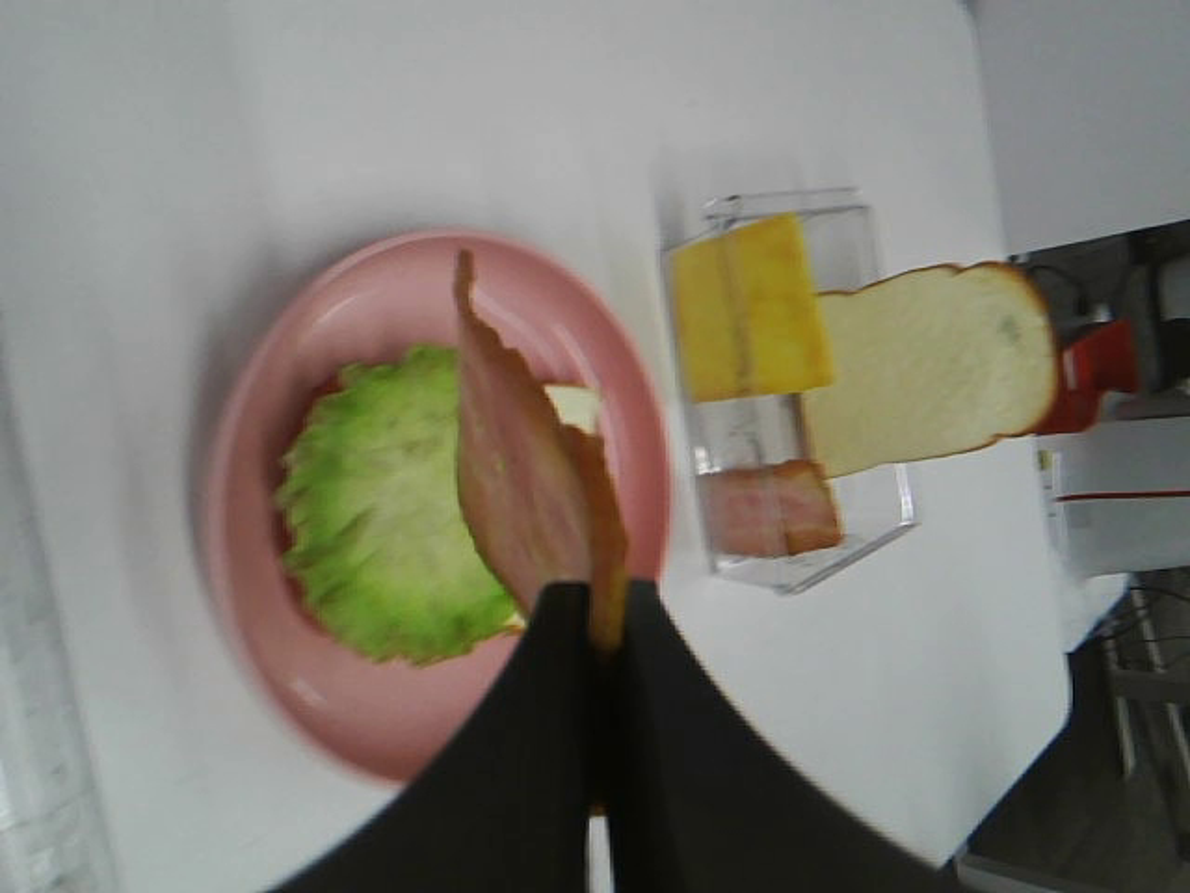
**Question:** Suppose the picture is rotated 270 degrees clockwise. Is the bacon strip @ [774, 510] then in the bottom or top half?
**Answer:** Top

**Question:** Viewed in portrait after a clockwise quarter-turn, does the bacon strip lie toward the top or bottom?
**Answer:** Bottom

